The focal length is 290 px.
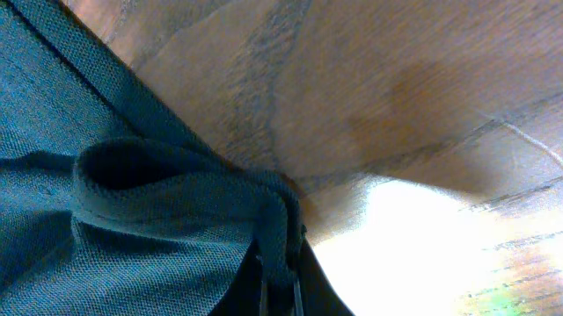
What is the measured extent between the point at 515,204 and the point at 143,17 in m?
0.10

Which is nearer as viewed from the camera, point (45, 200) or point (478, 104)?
point (478, 104)

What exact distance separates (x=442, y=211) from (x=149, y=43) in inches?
3.52

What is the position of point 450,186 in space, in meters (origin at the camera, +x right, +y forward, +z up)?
(0.045, 0.074, -0.008)

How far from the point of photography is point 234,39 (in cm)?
6.6

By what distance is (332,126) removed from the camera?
72 millimetres

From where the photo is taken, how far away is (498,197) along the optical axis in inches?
2.85

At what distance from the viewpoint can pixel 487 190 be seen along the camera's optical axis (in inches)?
2.84

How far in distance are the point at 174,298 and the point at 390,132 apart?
90 mm

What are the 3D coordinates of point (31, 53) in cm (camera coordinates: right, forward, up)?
(-6.8, 7.7, 2.8)

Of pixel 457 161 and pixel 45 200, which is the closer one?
pixel 457 161

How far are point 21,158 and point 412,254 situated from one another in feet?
0.44

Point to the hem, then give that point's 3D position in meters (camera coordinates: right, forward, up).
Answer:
[220, 190], at (-0.017, 0.082, -0.010)

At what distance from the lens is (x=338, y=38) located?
0.202 ft

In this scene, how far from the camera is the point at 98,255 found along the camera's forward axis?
94 mm

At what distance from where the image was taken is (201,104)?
0.08 meters

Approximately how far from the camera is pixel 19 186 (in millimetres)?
96
